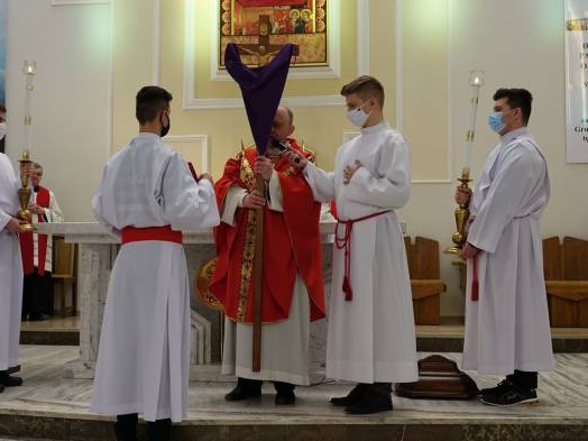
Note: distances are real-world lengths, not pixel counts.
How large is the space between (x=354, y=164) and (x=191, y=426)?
5.75 feet

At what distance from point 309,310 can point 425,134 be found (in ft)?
16.2

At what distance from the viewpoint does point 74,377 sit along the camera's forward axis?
5.16m

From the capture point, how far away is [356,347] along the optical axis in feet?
13.4

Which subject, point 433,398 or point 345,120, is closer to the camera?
point 433,398

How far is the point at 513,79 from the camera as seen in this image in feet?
29.0

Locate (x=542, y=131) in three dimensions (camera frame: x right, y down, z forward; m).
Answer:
(2.97, -1.06, 8.83)

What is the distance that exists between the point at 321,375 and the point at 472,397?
102cm

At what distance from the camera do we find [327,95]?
29.4ft

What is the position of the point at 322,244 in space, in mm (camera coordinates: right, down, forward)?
(199, 165, 5082)

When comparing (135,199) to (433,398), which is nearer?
(135,199)

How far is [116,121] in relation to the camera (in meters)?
9.28

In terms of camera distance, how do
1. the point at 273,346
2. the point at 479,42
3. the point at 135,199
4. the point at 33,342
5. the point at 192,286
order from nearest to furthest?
1. the point at 135,199
2. the point at 273,346
3. the point at 192,286
4. the point at 33,342
5. the point at 479,42

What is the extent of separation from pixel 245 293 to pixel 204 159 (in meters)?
4.92

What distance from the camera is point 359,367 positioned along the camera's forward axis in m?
4.07

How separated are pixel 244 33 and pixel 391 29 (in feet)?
5.98

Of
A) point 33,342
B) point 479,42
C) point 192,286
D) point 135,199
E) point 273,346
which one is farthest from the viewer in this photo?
point 479,42

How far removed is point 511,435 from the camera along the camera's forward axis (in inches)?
152

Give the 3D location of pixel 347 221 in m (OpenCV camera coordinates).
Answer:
(0.31, 0.01, 4.27)

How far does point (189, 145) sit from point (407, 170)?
5392 mm

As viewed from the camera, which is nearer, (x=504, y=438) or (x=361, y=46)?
(x=504, y=438)

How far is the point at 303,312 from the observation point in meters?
4.41

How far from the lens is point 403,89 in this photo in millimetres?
8910
